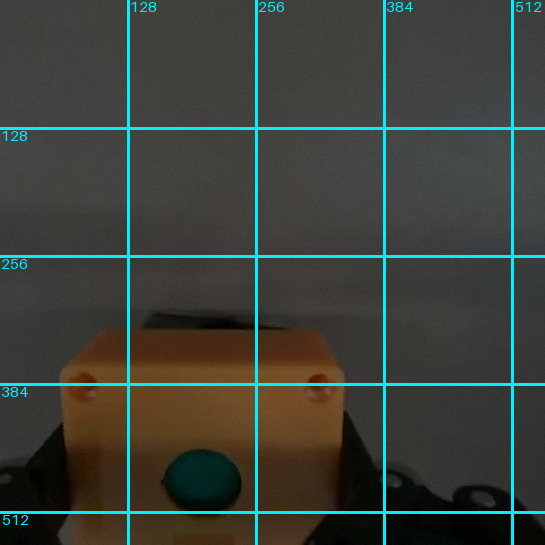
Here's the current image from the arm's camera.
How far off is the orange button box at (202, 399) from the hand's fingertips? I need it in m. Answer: Around 0.043 metres
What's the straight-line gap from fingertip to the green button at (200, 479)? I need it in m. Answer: Around 0.036 metres
